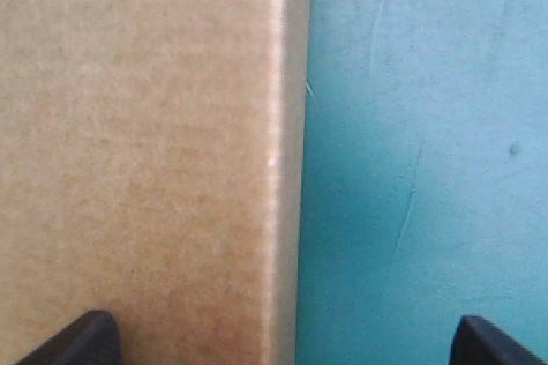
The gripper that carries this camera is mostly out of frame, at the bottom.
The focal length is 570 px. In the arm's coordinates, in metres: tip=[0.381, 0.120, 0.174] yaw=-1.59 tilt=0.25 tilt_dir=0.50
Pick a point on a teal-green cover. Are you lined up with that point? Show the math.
Teal-green cover: pixel (464, 127)
Spot straight below the gripper: (310, 254)
Gap right in the image ≈ 0.052 m
Gap up in the image ≈ 0.048 m
Image right, in the arm's axes = (cos(yaw), sin(yaw)) = (cos(-1.59), sin(-1.59)) = (-0.019, -1.000)
Image up, in the arm's axes = (-sin(yaw), cos(yaw)) = (1.000, -0.019)
Move = gap right · image right + gap up · image up = 0.052 · (-0.019, -1.000) + 0.048 · (1.000, -0.019) = (0.047, -0.053) m
Goal = tip + move = (0.381, 0.120) + (0.047, -0.053) = (0.428, 0.067) m
Length of the move = √(0.047² + (-0.053)²) = 0.071 m
Lined up (within 0.02 m)? 0.071 ≥ 0.02, so no
